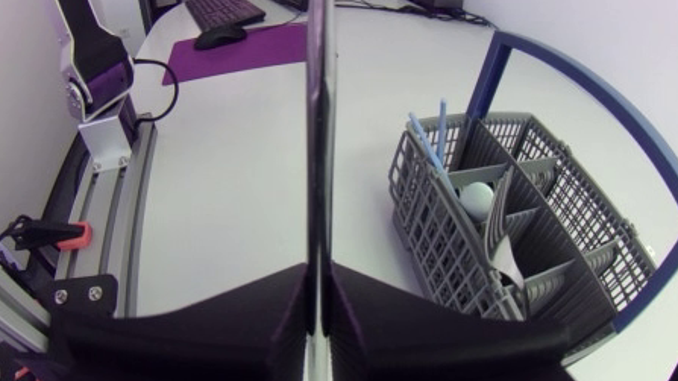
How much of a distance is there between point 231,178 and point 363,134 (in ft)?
0.616

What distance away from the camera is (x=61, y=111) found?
158.0 centimetres

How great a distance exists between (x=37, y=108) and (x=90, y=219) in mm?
1789

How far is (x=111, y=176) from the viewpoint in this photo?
0.337 m

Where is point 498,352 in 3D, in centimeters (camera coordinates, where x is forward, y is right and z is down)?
(4.3, 2.3, 2.4)

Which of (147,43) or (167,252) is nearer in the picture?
(167,252)

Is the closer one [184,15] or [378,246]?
[378,246]

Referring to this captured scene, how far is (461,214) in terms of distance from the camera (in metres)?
0.213

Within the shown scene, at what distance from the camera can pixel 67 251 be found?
0.261m

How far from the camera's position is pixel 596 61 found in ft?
1.916

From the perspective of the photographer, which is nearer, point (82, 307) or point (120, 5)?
point (82, 307)

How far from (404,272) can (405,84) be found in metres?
0.379

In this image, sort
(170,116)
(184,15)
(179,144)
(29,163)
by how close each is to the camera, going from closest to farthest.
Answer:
(179,144) → (170,116) → (184,15) → (29,163)

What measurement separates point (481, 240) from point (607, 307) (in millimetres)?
101

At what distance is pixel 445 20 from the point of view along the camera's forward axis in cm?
89.7

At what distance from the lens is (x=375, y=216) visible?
14.40 inches

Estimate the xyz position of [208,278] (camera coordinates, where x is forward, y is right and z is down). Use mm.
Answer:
(303, -123, 84)

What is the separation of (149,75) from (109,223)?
17.42 inches

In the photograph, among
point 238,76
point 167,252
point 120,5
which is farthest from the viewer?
point 120,5

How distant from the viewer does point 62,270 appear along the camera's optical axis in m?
0.246

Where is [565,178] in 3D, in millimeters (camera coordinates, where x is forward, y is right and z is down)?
(273, 212, -10)

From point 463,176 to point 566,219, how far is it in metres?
0.124

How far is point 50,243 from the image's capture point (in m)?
0.253
